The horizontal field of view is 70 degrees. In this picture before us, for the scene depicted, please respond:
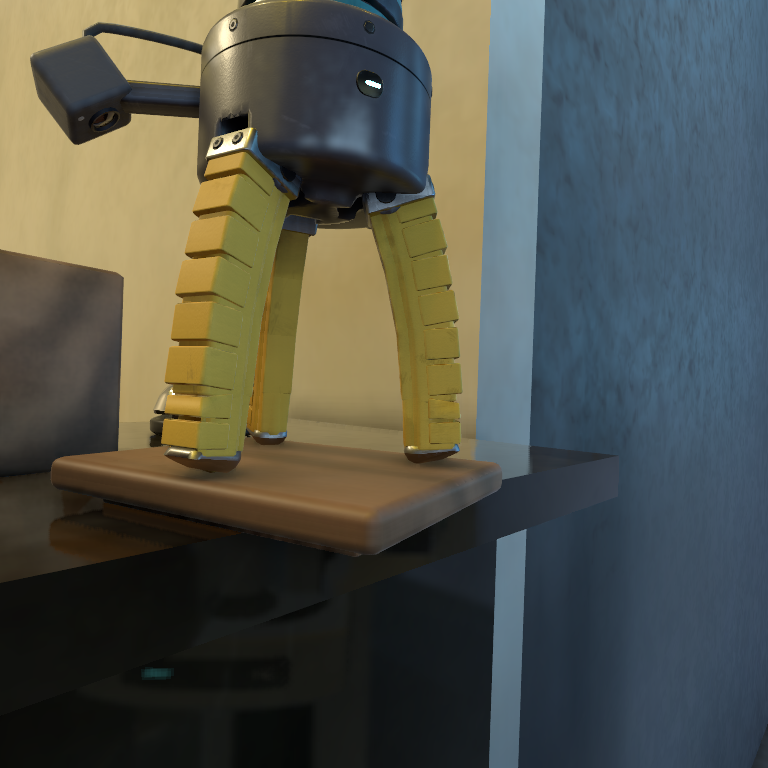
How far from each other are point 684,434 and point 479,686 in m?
0.725

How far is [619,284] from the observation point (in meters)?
0.732

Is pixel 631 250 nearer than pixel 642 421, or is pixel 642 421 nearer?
pixel 631 250

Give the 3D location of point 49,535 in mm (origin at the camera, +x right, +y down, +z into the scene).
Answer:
(-97, 44, 157)

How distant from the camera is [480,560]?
45.0 cm

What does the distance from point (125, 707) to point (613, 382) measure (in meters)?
0.658

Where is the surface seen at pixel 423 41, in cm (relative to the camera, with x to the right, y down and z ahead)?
(3.9, -33.8, 53.7)

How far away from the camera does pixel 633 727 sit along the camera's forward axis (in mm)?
822

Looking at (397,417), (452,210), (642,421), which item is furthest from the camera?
(642,421)

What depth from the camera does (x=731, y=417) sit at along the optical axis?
1.280m

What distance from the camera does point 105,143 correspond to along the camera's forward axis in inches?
43.33

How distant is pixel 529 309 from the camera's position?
55.1 cm

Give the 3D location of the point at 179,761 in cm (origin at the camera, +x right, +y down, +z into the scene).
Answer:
(-9.8, 18.1, 26.0)

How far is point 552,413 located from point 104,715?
1.593ft

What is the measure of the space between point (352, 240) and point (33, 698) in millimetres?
529

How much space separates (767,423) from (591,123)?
144.4 cm

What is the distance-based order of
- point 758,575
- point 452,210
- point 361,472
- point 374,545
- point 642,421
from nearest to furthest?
point 374,545, point 361,472, point 452,210, point 642,421, point 758,575

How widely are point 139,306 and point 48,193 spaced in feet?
2.101

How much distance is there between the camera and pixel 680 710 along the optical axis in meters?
1.017

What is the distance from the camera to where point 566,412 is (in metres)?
0.621

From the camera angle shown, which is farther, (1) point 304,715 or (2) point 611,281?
(2) point 611,281

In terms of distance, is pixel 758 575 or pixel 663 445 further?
pixel 758 575

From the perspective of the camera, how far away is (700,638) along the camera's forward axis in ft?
3.660
